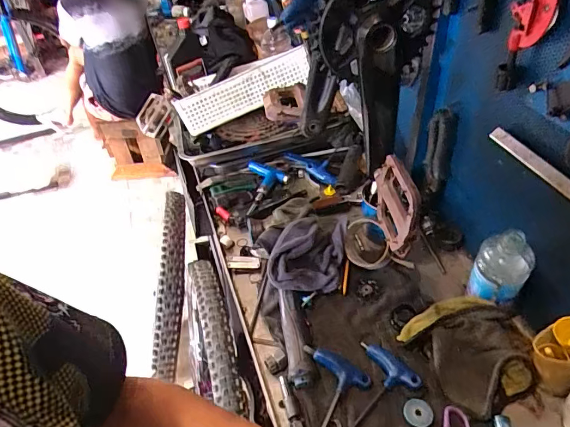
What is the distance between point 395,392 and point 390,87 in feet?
1.340

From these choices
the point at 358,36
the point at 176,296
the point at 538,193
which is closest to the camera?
the point at 358,36

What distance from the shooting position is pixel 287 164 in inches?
38.06

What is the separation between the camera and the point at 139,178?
7.895ft

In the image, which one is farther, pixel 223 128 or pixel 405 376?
pixel 223 128

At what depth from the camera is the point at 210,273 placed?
3.451ft

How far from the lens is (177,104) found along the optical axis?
2.893 ft

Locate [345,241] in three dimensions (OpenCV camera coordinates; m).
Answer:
(0.107, 0.048, 0.732)

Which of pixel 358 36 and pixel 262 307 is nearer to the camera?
pixel 358 36

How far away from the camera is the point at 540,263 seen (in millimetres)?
573

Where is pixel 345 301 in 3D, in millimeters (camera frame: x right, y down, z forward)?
(102, 149, 705)

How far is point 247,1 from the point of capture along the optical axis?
1438 mm

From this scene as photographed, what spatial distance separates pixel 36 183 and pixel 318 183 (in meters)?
2.277

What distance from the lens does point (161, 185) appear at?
7.871 ft

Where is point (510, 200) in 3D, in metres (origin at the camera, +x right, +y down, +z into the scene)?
(0.333, -0.020, 0.616)

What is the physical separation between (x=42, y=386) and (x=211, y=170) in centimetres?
76.5

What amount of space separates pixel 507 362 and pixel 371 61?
0.445 meters

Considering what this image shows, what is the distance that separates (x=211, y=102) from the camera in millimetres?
896

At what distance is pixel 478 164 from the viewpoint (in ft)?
2.218

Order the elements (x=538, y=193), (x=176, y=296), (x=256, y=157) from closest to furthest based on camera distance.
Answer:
(x=538, y=193) < (x=256, y=157) < (x=176, y=296)

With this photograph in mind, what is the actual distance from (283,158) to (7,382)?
0.780m

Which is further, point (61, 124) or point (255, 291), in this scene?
point (61, 124)

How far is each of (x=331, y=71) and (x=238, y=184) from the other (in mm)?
515
